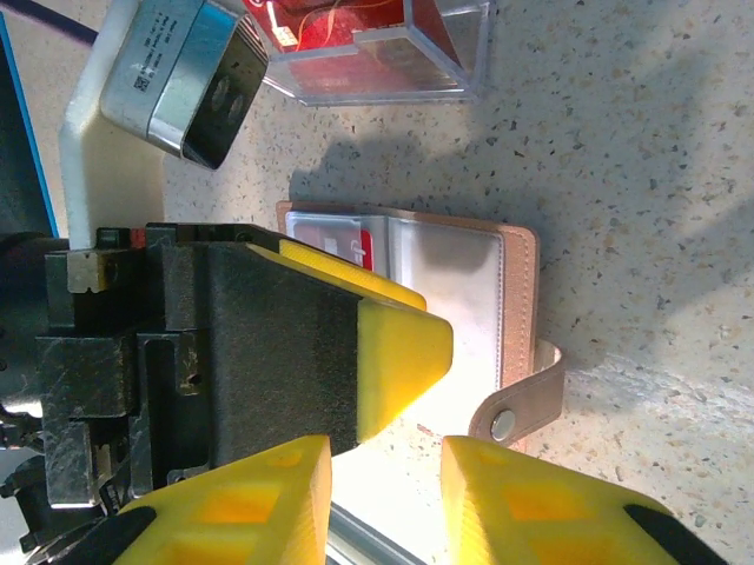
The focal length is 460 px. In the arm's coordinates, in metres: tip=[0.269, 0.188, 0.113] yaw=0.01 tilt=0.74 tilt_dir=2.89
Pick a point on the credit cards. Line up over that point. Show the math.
Credit cards: pixel (349, 248)
Going straight down, the gripper lands at: (572, 319)
Offset right in the image ≈ -0.100 m
Offset up in the image ≈ 0.015 m
Image right, in the arm's axes = (cos(yaw), sin(yaw)) = (cos(0.01), sin(0.01)) = (1.000, 0.010)
Image up, in the arm's axes = (-sin(yaw), cos(yaw)) = (-0.010, 1.000)
Move = offset right · image right + offset up · image up = -0.100 · (1.000, 0.010) + 0.015 · (-0.010, 1.000) = (-0.100, 0.014) m
New position = tip + move = (0.269, 0.188) + (-0.100, 0.014) = (0.169, 0.202) m
Distance to move = √((-0.100)² + 0.014²) = 0.101 m
Lined up before moving (within 0.02 m)? 0.101 ≥ 0.02, so no
